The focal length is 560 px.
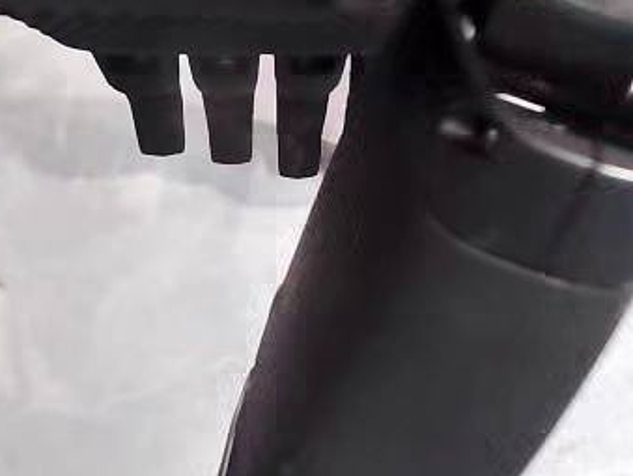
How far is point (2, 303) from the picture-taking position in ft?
1.268

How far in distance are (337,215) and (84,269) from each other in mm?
298

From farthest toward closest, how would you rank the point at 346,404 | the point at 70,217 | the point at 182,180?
the point at 70,217 → the point at 182,180 → the point at 346,404

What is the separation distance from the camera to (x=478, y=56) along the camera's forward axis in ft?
0.162

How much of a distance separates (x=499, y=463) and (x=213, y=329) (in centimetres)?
23.5

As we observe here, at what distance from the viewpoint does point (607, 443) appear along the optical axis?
8.18 inches

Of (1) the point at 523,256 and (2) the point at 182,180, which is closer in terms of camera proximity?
(1) the point at 523,256

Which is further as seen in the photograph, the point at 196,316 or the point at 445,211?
the point at 196,316

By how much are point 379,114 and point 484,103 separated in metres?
0.014

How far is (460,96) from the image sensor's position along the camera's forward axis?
0.050 m

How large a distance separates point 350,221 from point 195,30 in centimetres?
2.9

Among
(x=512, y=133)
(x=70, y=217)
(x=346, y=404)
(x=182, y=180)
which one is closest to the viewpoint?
(x=512, y=133)

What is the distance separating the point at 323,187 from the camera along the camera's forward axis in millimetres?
74

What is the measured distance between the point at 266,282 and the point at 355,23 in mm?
212

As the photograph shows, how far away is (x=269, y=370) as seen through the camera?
81 mm

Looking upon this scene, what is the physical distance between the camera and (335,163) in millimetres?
70

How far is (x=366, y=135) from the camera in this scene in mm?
61

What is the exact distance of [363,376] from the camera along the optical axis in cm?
6.6

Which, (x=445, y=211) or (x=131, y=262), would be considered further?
(x=131, y=262)

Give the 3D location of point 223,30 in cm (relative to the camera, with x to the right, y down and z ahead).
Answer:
(-1.1, -2.5, 6.4)

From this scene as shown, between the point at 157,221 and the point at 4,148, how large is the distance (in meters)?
0.126

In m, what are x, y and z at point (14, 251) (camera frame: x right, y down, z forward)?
(-0.196, 0.008, 0.361)

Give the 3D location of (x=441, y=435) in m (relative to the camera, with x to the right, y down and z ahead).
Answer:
(0.014, 0.022, 0.067)
